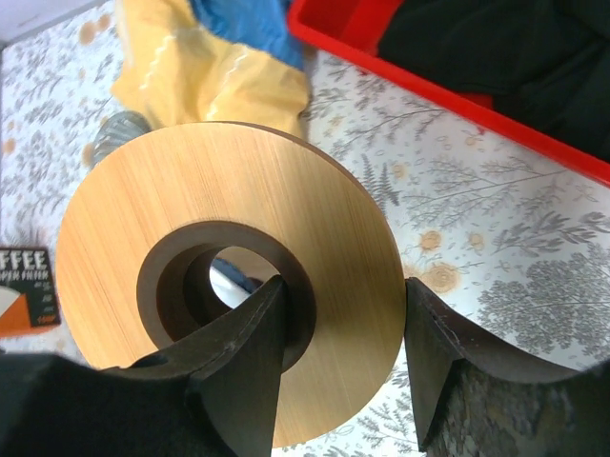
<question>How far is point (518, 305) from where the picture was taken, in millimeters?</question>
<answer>Depth: 363 millimeters.</answer>
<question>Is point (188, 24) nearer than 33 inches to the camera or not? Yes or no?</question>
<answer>yes</answer>
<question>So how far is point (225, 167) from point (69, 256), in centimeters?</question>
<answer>About 6.4 centimeters apart.</answer>
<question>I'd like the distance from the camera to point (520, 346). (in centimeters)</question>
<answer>The depth is 35.9 centimeters.</answer>
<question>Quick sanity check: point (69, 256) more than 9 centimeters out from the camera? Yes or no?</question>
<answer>yes</answer>
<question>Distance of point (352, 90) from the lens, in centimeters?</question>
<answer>It's about 46.1 centimeters away.</answer>
